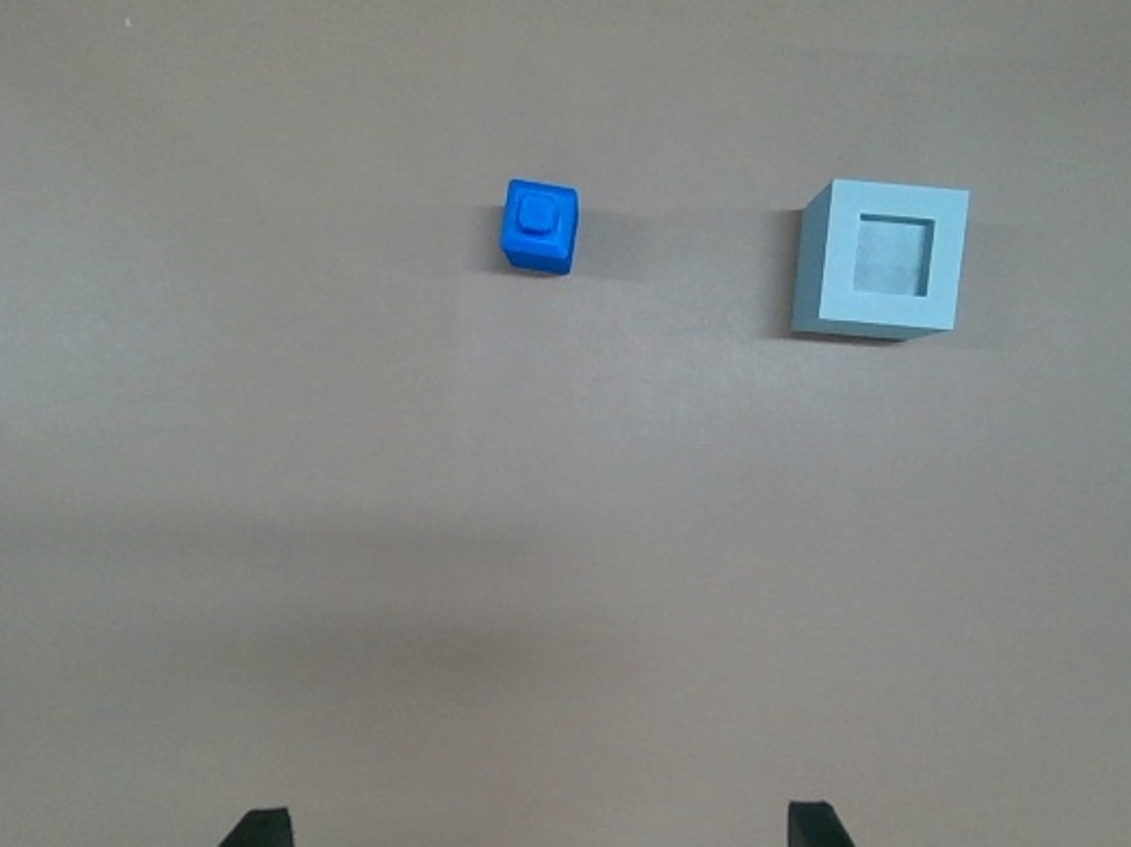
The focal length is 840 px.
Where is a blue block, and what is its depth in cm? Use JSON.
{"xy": [540, 213], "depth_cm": 54.3}
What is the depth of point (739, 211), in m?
0.617
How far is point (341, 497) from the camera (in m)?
0.632
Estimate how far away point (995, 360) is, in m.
0.630
